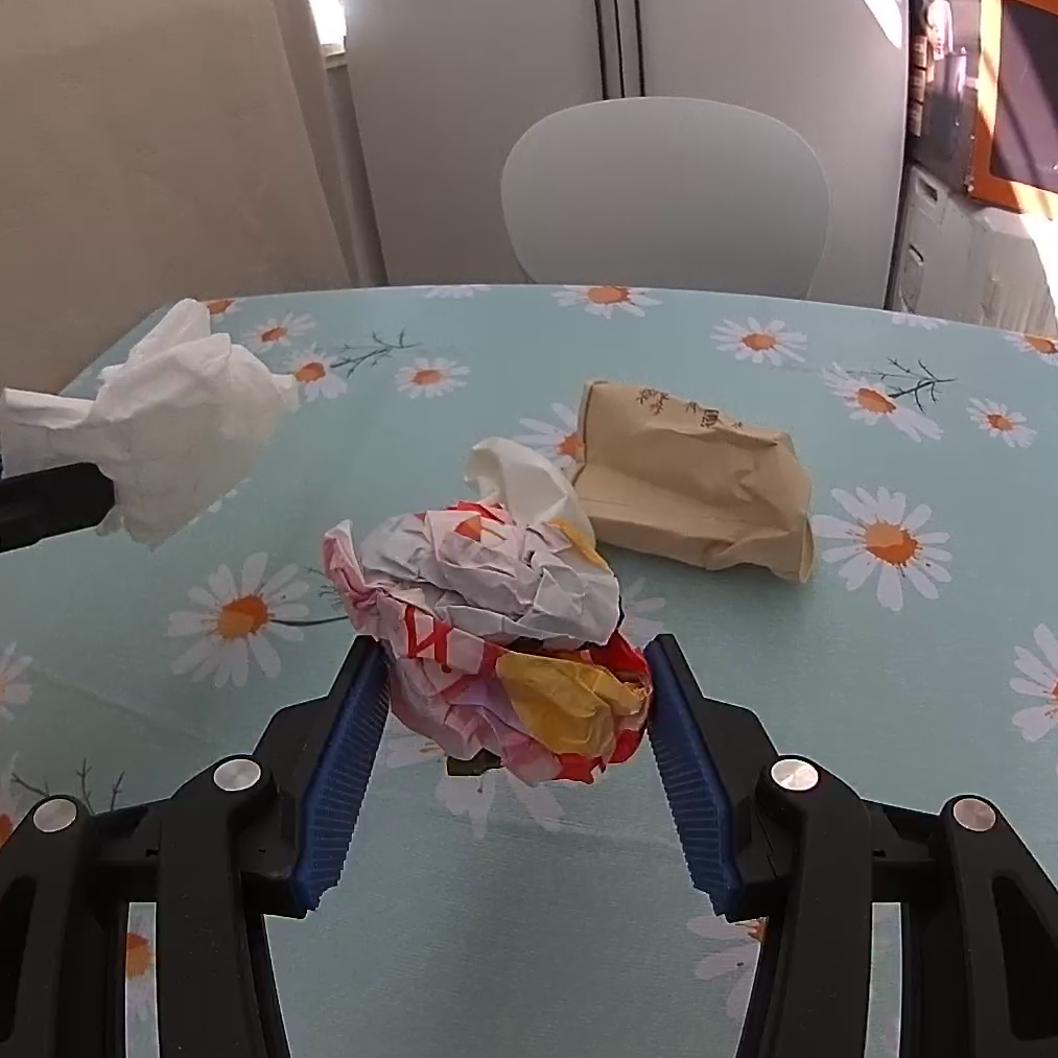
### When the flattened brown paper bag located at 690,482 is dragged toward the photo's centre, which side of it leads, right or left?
Left

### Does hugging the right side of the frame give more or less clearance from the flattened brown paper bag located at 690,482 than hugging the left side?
Less

